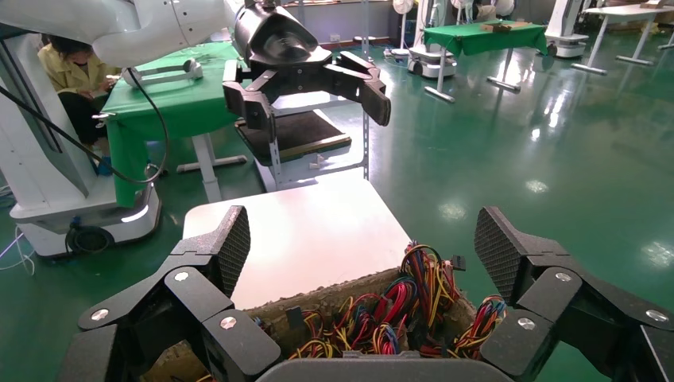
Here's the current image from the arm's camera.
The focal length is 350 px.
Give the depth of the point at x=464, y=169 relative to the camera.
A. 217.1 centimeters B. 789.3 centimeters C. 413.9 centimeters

A.

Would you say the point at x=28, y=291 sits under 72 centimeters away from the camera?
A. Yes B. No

B.

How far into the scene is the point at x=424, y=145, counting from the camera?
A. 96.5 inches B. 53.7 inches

A.

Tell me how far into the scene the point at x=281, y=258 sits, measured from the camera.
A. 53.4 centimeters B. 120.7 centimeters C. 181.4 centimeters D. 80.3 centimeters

D.

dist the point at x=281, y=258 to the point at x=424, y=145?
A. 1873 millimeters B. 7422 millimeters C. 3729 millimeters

A.

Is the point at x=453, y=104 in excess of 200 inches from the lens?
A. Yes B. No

B.

